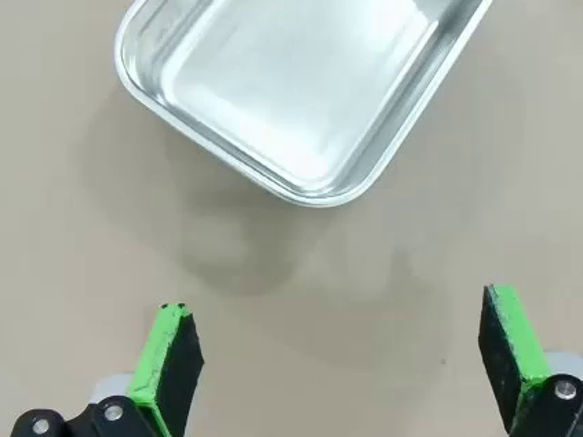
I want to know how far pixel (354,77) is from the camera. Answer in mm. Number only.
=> 251
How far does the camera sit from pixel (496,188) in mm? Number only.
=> 255
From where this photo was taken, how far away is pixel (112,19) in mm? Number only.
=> 247
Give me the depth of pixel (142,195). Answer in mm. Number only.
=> 242
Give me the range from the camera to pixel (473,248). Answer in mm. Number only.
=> 252
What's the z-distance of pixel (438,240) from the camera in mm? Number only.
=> 250
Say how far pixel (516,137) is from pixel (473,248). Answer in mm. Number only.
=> 69
